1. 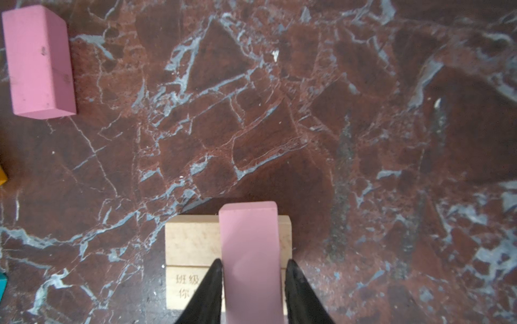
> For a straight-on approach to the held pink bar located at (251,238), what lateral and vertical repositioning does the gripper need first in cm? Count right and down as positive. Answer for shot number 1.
0.0, -1.8
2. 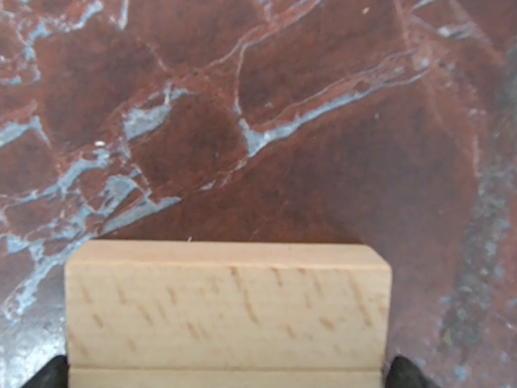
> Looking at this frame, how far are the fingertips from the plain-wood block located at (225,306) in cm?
2.6
